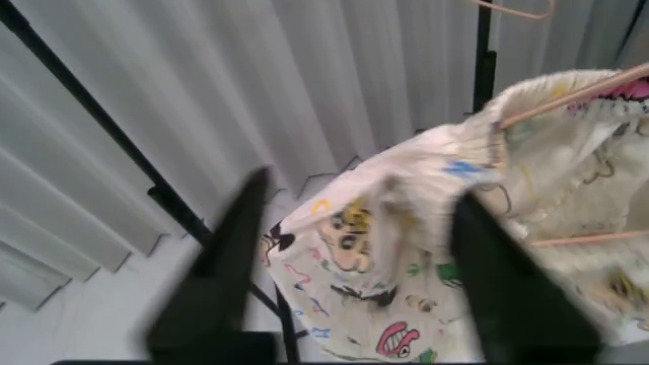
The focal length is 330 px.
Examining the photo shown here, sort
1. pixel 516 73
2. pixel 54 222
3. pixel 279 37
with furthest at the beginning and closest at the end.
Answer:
pixel 516 73
pixel 54 222
pixel 279 37

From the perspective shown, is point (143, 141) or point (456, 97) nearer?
point (143, 141)

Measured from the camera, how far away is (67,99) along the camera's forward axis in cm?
108.3

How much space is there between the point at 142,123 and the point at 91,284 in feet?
2.956

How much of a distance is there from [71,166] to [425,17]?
4.771 ft

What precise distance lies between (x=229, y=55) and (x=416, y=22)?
0.712 meters

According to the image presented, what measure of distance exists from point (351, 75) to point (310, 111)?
0.212 meters

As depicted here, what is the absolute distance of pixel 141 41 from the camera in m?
1.048

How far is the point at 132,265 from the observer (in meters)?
1.574

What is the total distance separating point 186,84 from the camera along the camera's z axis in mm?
1173

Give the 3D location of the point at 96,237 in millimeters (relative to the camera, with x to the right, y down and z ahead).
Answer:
(-1002, 242, 1460)

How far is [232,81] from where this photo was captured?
3.924ft

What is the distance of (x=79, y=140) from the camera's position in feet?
3.861

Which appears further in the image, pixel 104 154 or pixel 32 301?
pixel 32 301

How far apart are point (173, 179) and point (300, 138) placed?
560 millimetres

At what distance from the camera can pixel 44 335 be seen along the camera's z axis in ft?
4.721

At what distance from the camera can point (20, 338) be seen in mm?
1460

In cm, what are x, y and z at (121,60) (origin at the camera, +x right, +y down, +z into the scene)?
(-65.4, -40.0, 106.9)

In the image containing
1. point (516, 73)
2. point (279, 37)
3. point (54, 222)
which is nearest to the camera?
point (279, 37)

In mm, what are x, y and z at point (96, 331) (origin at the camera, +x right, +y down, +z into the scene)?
(-949, 623, 1381)

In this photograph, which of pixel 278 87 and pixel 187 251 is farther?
pixel 187 251

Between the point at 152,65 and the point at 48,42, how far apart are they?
27.3cm

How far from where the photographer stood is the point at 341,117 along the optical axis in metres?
1.435
